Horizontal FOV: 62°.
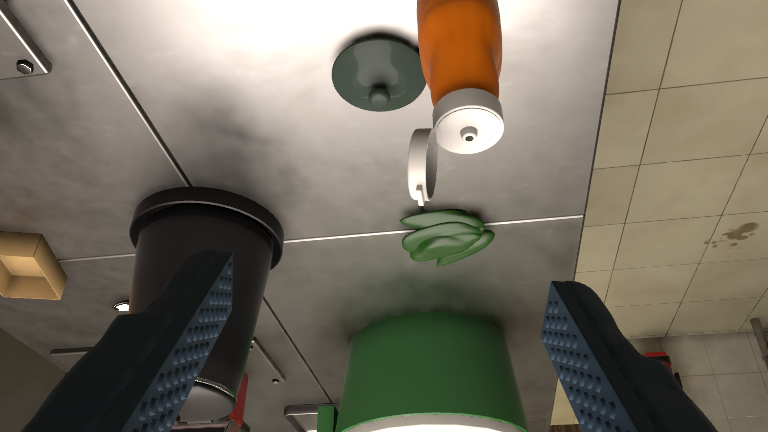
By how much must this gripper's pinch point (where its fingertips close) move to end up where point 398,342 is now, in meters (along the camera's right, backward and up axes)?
(0.020, -0.779, -0.166)

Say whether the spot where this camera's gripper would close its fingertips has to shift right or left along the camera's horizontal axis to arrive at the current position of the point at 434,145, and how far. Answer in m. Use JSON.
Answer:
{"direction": "right", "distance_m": 0.027}

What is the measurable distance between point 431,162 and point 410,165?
3.9 centimetres

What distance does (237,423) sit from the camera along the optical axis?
106.8 centimetres

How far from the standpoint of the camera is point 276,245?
0.786 meters

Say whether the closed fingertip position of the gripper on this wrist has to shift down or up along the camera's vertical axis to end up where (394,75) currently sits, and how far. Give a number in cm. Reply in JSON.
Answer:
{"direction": "up", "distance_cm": 14.3}

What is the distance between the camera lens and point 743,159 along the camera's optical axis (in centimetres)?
202.9

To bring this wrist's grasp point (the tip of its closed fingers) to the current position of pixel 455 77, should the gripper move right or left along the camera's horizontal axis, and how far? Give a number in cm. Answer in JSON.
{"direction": "right", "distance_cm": 3.9}

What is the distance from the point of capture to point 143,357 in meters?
0.113

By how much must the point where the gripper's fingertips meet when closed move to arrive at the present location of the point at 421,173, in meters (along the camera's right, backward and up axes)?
(0.018, -0.169, 0.043)

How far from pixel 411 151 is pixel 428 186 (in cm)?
3.8

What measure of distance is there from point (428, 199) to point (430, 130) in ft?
0.122

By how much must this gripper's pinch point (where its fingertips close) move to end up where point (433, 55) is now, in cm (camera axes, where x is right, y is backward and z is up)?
(2.7, -20.8, 11.4)

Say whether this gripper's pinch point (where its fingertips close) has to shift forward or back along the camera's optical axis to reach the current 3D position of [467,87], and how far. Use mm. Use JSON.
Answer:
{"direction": "forward", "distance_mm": 193}

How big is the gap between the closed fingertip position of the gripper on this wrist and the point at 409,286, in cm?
74.5

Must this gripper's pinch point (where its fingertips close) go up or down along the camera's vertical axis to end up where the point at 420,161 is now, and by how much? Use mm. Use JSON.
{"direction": "up", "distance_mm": 49}

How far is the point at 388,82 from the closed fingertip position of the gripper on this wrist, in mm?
421

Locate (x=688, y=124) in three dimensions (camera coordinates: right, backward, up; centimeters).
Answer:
(90.0, -190.0, 27.1)

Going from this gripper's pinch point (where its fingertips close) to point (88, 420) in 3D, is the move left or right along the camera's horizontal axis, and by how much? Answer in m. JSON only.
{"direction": "left", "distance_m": 0.045}

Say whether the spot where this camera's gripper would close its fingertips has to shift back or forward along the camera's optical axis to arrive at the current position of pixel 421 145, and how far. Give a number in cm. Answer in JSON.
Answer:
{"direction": "forward", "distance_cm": 17.0}
